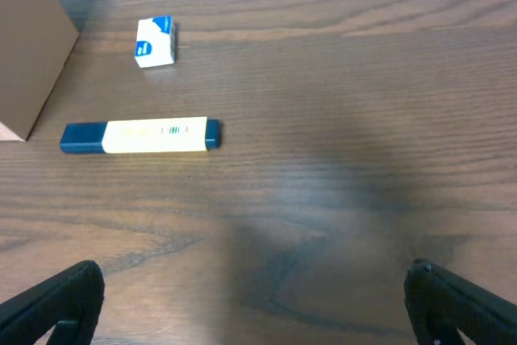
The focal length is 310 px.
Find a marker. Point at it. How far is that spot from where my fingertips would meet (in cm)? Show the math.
Where the fingertips would meet: pixel (251, 285), depth ≈ 9.5 cm
Marker: pixel (183, 134), depth ≈ 21.9 cm
Forward = object depth - fingertip depth = 21.9 - 9.5 = 12.4 cm
Right of the fingertips ≈ -4.8 cm
Down from the fingertips ≈ -6.0 cm
Straight-line distance = √(forward² + right² + down²) = √(12.4² + (-4.8)² + (-6.0)²) = 14.6 cm
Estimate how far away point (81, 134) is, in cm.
22.6
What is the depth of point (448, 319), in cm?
7.6
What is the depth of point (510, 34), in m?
0.25
